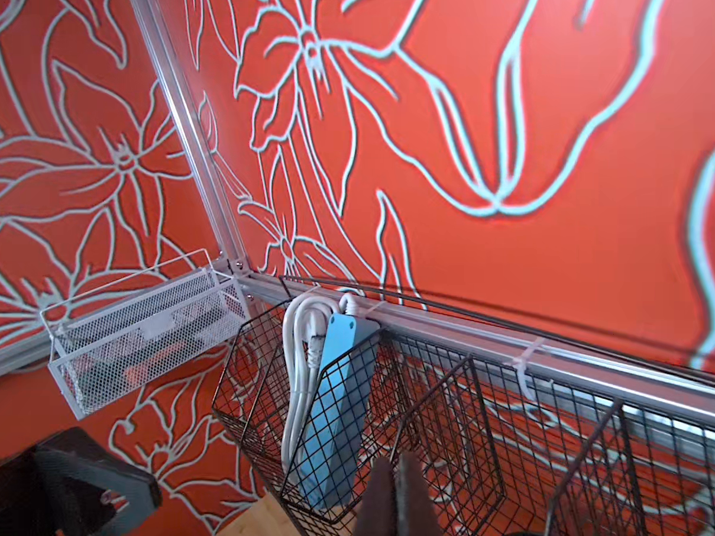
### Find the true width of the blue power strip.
5.0 cm.

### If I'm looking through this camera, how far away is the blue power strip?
35.4 cm.

